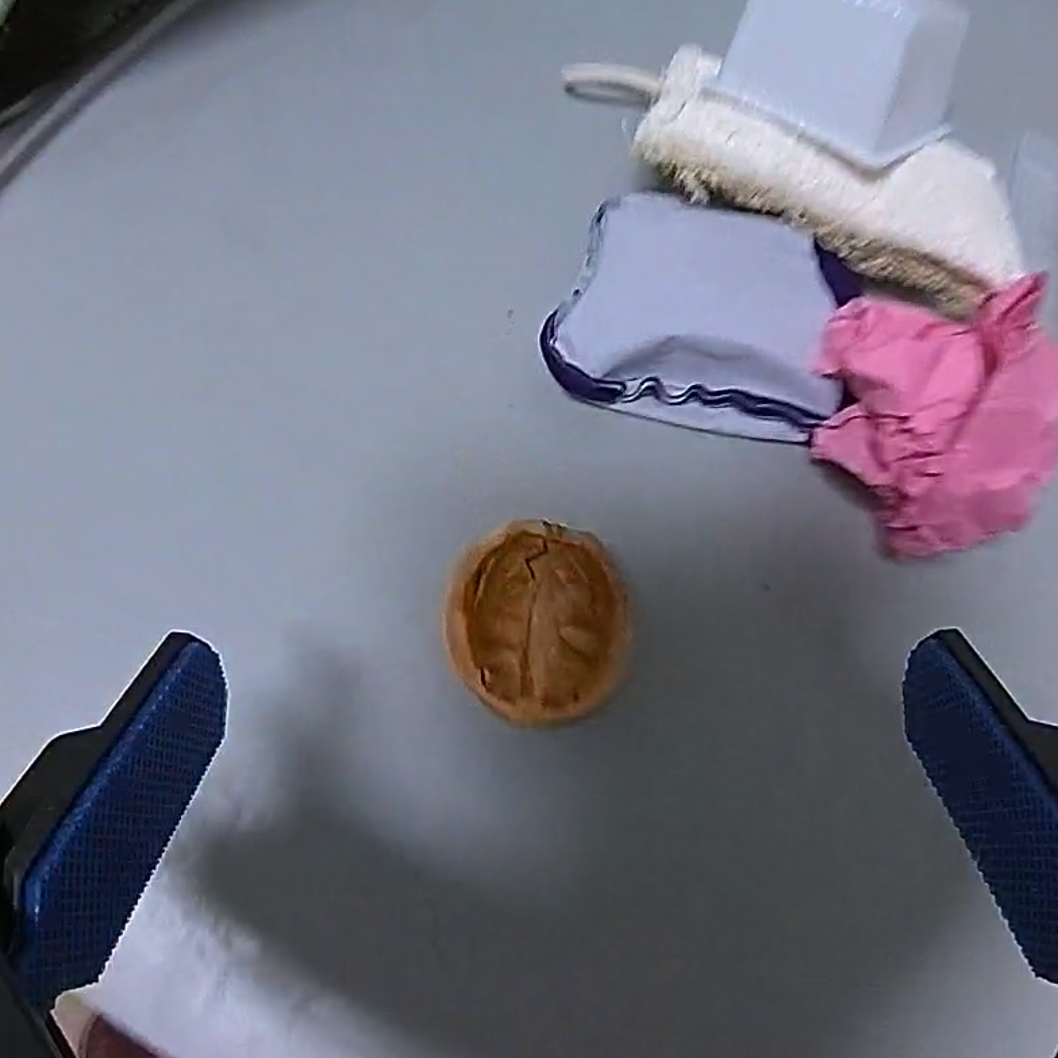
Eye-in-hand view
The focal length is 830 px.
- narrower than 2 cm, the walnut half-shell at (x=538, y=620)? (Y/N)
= N
